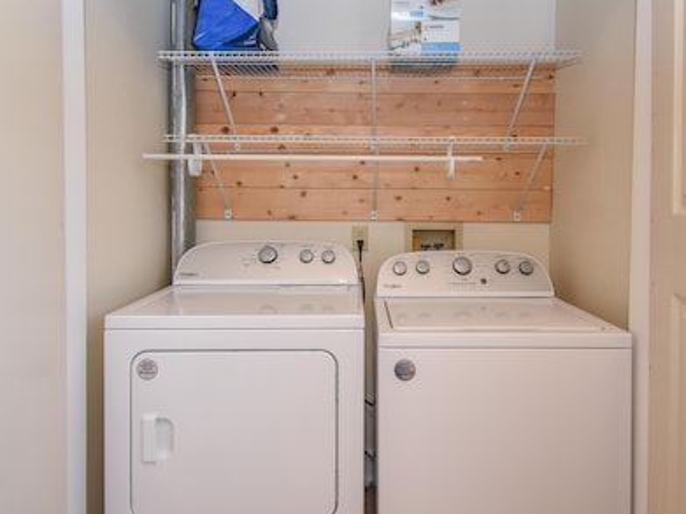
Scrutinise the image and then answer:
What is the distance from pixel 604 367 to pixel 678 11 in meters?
0.97

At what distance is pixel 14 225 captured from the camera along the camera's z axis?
1035mm

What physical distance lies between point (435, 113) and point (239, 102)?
0.92 metres

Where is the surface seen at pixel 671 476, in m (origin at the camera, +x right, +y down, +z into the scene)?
(0.85, 0.56, 1.17)

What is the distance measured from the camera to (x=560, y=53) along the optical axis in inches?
62.1

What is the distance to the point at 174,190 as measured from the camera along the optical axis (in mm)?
1916

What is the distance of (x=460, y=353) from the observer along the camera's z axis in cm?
128

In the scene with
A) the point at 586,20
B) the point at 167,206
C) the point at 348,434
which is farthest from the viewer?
the point at 167,206

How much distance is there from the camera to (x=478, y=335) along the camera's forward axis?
128 cm

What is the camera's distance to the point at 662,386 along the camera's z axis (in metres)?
1.18

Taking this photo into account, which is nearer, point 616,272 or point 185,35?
point 616,272

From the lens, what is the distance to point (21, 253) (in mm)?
1067

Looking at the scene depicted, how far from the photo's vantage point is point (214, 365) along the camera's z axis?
4.27 feet

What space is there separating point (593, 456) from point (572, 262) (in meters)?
0.79

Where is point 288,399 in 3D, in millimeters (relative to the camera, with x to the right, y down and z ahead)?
(-155, 405, 1309)

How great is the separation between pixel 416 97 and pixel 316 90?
47 centimetres

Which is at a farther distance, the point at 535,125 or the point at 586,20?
the point at 535,125

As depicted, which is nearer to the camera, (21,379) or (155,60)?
(21,379)

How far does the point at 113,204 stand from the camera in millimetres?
1517

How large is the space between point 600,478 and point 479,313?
0.56 meters

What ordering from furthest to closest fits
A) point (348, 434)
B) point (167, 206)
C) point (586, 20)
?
point (167, 206) → point (586, 20) → point (348, 434)

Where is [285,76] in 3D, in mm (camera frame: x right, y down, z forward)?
(-267, -847, 1959)

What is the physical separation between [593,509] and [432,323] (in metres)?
0.69
